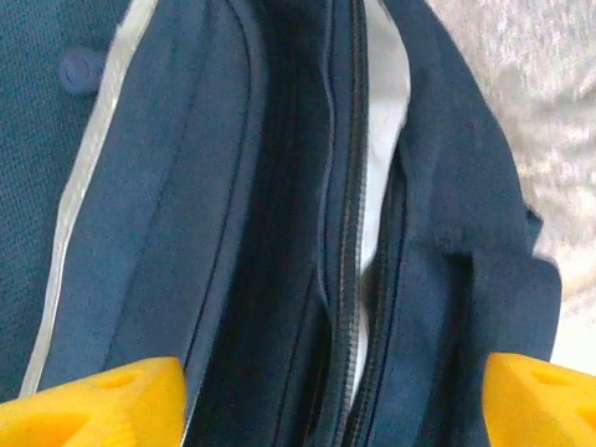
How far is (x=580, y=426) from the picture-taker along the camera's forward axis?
6.5 cm

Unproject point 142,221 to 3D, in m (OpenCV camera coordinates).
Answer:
(-0.044, -0.001, 0.138)

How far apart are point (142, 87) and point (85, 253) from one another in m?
0.051

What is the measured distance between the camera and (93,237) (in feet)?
0.466

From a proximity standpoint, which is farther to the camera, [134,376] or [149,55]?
[149,55]

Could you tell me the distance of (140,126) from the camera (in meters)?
0.140

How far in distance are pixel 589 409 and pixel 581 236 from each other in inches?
4.89

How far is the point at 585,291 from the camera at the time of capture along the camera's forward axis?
173 millimetres

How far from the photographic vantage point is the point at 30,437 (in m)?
0.073

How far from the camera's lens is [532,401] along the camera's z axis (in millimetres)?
71

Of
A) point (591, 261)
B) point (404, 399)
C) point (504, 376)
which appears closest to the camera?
point (504, 376)

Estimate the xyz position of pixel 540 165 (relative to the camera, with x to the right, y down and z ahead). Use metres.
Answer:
(0.092, -0.022, 0.180)

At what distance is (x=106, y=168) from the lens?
14.3 centimetres

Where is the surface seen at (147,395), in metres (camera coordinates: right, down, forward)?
(-0.024, 0.027, 0.079)

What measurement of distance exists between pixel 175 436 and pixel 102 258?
6.5cm

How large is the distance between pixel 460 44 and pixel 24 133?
0.537ft

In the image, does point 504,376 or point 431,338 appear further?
point 431,338

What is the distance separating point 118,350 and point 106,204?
41mm

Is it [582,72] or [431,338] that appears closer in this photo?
[431,338]

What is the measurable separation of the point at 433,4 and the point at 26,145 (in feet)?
0.534

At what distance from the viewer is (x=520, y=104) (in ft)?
0.603

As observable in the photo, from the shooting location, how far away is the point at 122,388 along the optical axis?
0.080 m

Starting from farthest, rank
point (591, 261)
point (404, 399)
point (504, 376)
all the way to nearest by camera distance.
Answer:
point (591, 261) → point (404, 399) → point (504, 376)
